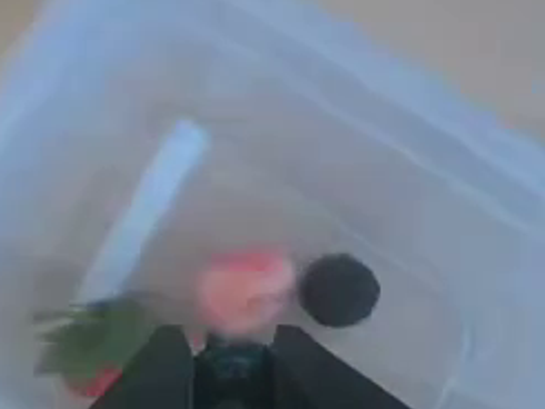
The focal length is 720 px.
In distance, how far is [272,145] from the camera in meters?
0.239

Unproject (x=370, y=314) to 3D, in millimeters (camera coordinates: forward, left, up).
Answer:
(220, -28, -33)

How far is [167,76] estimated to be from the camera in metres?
0.236

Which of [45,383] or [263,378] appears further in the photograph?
[45,383]

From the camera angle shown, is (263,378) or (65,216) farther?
(65,216)

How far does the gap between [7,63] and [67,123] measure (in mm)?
28

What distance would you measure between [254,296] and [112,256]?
1.86 inches

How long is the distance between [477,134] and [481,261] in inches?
1.62

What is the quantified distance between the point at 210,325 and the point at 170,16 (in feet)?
0.332

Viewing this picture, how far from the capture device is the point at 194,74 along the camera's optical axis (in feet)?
0.779

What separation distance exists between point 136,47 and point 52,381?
112mm

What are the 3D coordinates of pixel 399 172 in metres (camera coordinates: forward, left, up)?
(0.243, -0.040, 0.010)

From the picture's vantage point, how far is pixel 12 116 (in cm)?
22.9

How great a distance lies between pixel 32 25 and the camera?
232mm

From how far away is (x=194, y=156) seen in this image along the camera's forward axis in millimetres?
235

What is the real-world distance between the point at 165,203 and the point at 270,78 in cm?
5.3

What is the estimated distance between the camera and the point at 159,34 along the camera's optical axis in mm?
237

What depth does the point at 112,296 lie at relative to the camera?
9.00 inches

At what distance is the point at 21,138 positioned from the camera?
22.9cm

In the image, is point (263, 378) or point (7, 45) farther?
point (7, 45)

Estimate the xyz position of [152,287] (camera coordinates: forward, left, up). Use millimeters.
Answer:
(231, 39, -27)
